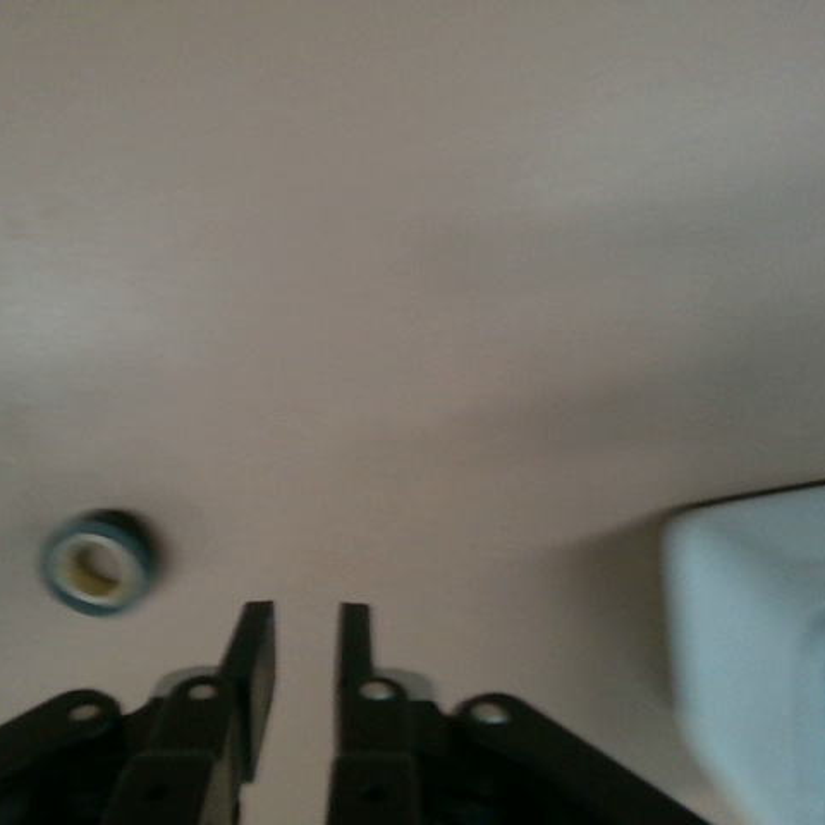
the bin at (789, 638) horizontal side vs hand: right
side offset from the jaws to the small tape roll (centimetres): 12 left
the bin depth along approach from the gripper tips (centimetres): 7
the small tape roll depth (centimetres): 34
